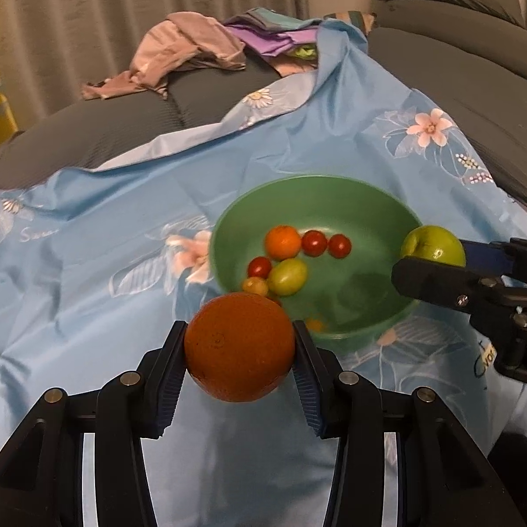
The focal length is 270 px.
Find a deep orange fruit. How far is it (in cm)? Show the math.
Pixel: (282, 241)
Endpoints: (264, 243), (301, 243)
Apparent span = 301 - 264 = 37 px
True span ≈ 4.2 cm
Distance = focal length * true span / apparent span = 270 * 4.2 / 37 = 30.6 cm
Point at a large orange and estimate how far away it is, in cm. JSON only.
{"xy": [238, 341], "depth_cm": 9.1}
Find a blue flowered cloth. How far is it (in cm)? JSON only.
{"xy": [68, 276], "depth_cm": 33.9}
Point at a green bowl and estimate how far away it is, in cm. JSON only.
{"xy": [351, 294], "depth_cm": 26.9}
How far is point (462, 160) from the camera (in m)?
0.380
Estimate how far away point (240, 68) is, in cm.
51.9
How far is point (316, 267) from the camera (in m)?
0.300
